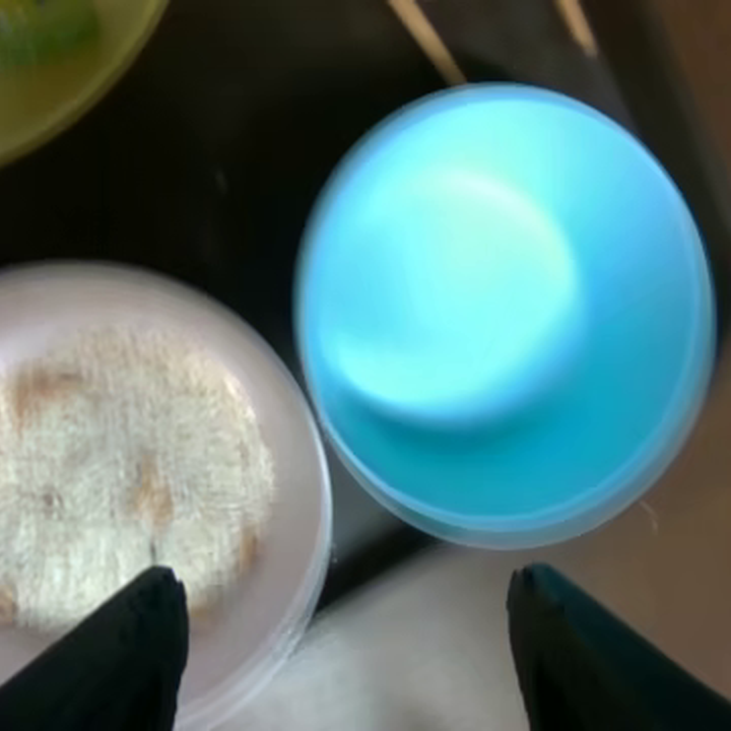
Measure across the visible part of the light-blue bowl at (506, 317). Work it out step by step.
True size ≈ 12.7 cm
Opposite edges: (505, 86), (505, 547)
Size in the image = 547 - 86 = 461 px
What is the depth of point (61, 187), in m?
0.19
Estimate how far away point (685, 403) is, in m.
0.18
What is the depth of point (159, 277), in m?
0.20
